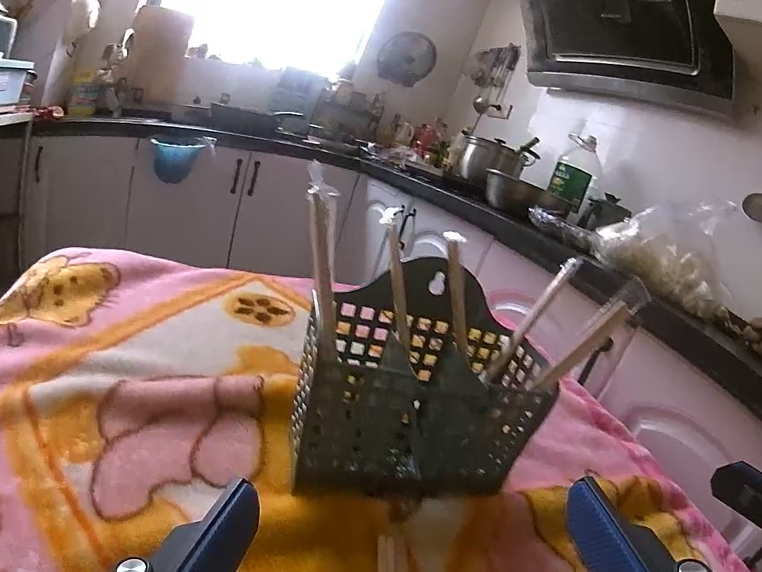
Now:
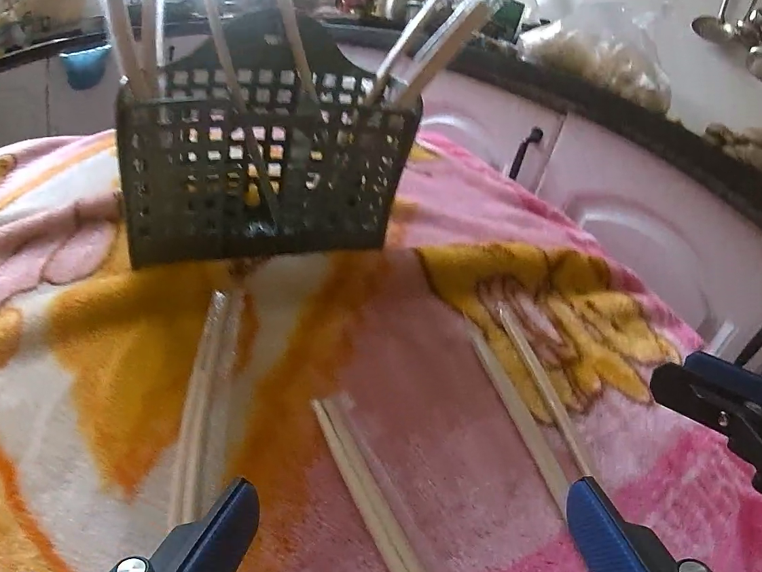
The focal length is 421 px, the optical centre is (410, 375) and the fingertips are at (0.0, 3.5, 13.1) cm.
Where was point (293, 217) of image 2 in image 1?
[438, 467]
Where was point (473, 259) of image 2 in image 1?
[565, 500]
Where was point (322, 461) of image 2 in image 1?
out of view
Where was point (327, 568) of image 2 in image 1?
out of view
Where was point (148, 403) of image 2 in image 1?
out of view
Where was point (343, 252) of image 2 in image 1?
[473, 498]
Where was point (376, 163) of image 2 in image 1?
[511, 428]
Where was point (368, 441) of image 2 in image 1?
out of view
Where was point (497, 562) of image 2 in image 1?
out of view
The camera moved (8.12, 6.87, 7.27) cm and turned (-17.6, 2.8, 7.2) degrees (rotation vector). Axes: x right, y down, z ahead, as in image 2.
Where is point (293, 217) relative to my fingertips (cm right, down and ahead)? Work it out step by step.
In image 1: (438, 467)
Lens distortion: too large to triangulate
Depth by eye ~ 24.3 cm
Right of the camera ~ -7.4 cm
Down from the camera ~ -9.9 cm
Offset = (right, down, depth) - fingertips = (-7.4, -9.9, 24.3) - (0.0, 3.5, 13.1) = (-7.4, -13.4, 11.2) cm
Between the fingers? no
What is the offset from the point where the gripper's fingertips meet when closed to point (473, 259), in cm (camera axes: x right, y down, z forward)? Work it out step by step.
In image 1: (565, 500)
Lens distortion: too large to triangulate
Depth by eye ~ 28.8 cm
Right of the camera ~ 4.4 cm
Down from the camera ~ -8.2 cm
Offset = (right, down, depth) - fingertips = (4.4, -8.2, 28.8) - (0.0, 3.5, 13.1) = (4.4, -11.7, 15.7) cm
Between the fingers? no
